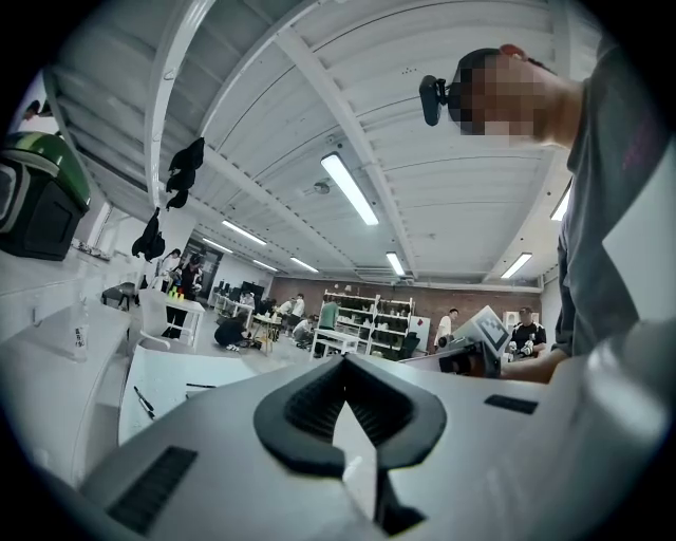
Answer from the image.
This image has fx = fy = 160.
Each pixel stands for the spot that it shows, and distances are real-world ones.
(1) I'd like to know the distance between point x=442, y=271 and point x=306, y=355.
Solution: 4.14 metres
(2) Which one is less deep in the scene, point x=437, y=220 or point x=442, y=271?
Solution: Point x=437, y=220
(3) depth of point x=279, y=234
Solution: 4.13 metres
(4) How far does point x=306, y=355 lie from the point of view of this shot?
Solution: 3.67 metres
